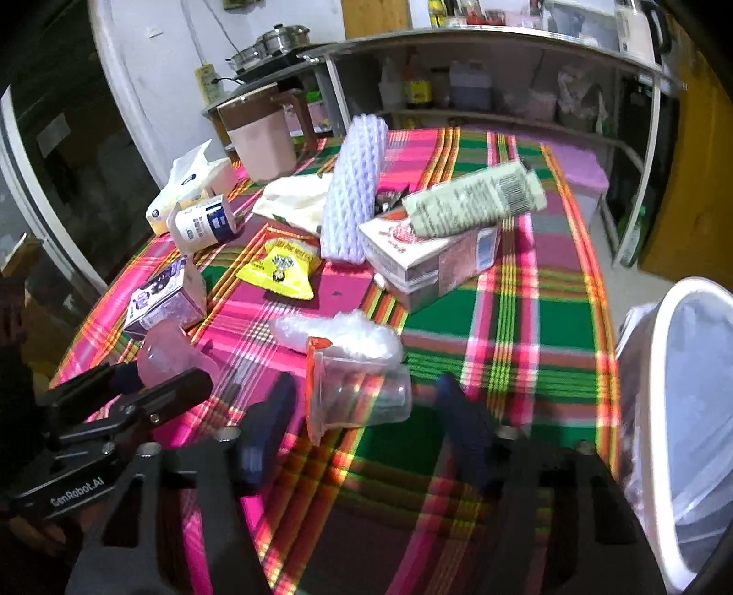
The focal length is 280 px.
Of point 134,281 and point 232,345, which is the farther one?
point 134,281

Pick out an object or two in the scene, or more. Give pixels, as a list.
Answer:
- crumpled clear plastic wrap [344, 336]
- white trash bin [664, 412]

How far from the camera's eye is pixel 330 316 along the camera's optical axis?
0.570 ft

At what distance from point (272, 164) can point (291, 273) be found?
0.247m

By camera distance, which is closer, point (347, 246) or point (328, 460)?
point (328, 460)

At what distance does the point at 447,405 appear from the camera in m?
0.097

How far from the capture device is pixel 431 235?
147mm

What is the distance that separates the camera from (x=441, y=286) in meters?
0.156

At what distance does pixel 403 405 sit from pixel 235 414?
3.84 inches

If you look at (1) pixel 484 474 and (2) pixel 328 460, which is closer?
(1) pixel 484 474

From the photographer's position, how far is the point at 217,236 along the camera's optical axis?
0.257m

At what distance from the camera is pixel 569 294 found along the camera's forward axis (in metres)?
0.141

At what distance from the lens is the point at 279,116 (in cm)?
29.7

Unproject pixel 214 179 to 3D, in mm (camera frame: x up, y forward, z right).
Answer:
(181, 326, -211)

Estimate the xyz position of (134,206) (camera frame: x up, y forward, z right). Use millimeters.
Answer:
(899, 1741, -2032)

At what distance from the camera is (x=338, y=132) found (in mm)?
864

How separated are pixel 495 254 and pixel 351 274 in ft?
0.318

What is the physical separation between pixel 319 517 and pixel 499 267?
17.6cm
